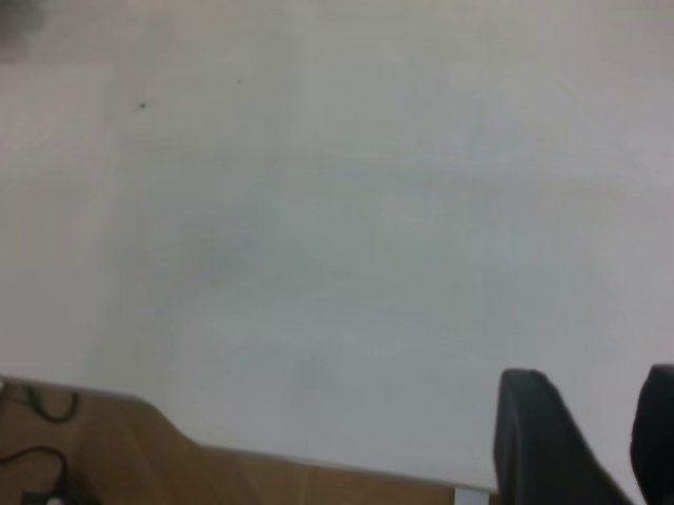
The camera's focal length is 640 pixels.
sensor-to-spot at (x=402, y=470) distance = 40.7 centimetres
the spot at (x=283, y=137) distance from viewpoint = 53.0 centimetres
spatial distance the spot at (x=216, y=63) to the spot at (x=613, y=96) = 33.7 centimetres
